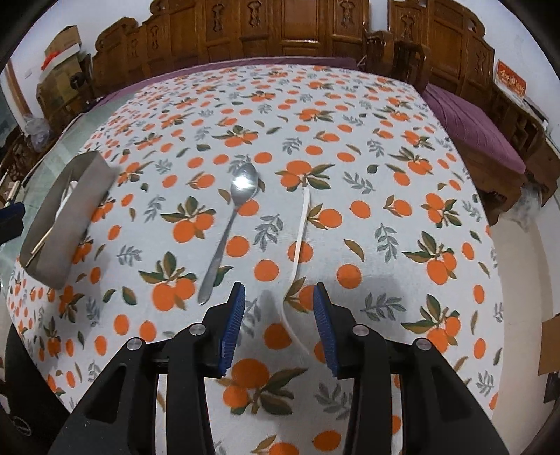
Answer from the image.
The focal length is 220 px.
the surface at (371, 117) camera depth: 29 cm
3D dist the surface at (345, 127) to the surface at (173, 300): 30 cm
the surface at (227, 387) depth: 13 cm
